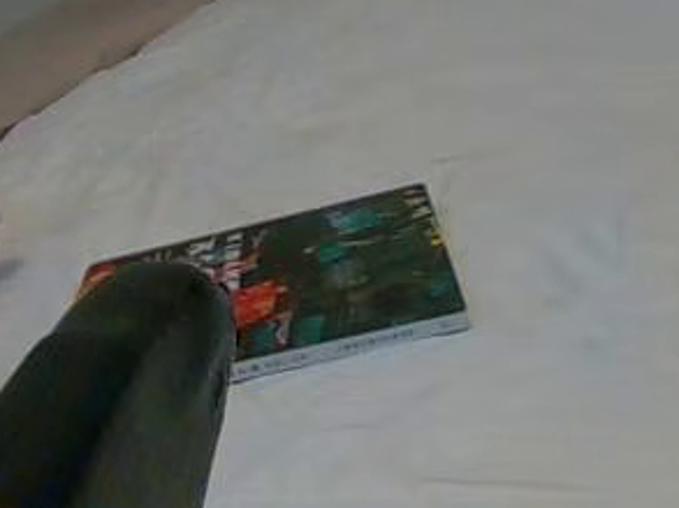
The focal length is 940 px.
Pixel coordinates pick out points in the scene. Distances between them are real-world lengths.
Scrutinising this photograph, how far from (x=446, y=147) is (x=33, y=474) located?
578 millimetres

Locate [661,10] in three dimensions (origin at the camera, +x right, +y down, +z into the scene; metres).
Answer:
(0.281, -0.213, 0.795)

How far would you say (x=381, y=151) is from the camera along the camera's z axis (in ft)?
2.141

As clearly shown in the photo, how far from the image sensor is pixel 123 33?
1.104 m

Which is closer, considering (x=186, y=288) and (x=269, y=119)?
(x=186, y=288)

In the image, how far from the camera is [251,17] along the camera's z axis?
1078 mm

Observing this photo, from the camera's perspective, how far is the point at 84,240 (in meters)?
0.629

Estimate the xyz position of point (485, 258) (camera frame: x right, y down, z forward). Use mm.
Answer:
(77, 3, 490)

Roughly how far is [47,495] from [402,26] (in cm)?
88.7

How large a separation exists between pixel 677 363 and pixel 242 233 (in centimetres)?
27.3

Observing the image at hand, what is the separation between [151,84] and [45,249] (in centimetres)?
33.1

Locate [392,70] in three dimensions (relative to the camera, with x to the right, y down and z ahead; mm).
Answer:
(46, -155, 805)

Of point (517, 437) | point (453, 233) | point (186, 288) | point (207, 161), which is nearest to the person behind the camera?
point (186, 288)

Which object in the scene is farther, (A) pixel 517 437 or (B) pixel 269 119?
(B) pixel 269 119

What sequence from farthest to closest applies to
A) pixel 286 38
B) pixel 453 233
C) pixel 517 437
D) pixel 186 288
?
pixel 286 38 → pixel 453 233 → pixel 517 437 → pixel 186 288

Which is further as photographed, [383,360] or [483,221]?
[483,221]

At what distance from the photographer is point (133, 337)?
83 millimetres

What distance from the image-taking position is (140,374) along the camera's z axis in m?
0.080

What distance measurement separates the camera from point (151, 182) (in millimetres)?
700

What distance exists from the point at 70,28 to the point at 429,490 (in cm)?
83.2

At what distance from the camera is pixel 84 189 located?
71.4 centimetres

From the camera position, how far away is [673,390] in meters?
0.366
